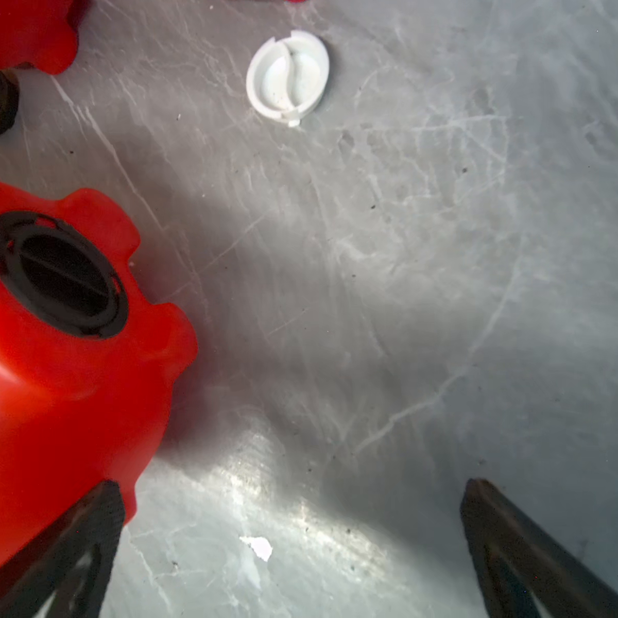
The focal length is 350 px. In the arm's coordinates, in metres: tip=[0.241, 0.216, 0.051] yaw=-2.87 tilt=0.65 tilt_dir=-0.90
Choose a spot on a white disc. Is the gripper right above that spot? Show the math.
White disc: pixel (288, 75)
Spot straight below the gripper: (323, 456)
Offset right in the image ≈ -0.013 m
Offset up in the image ≈ 0.146 m
Image right, in the arm's axes = (cos(yaw), sin(yaw)) = (cos(-2.87), sin(-2.87)) = (-0.963, -0.268)
Image up, in the arm's axes = (-sin(yaw), cos(yaw)) = (0.268, -0.963)
Move = offset right × image right + offset up × image up = -0.013 × (-0.963, -0.268) + 0.146 × (0.268, -0.963) = (0.052, -0.137) m
Target = tip + move = (0.241, 0.216) + (0.052, -0.137) = (0.293, 0.079) m
Distance to move = √(0.052² + (-0.137)²) = 0.147 m
Lined up (within 0.02 m)? 0.147 ≥ 0.02, so no
